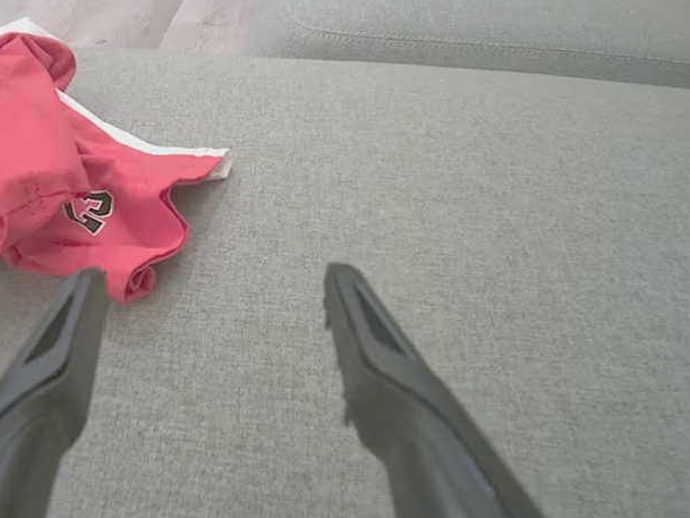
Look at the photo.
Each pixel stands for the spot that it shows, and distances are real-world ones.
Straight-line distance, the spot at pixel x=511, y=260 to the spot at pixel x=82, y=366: 205 millimetres.
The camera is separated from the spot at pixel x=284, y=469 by 171 millimetres.
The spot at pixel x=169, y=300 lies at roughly 208 millimetres from the camera.
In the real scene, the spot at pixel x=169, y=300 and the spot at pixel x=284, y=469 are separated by 77 millimetres, point to point.
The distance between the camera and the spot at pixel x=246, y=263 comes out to 227 millimetres.
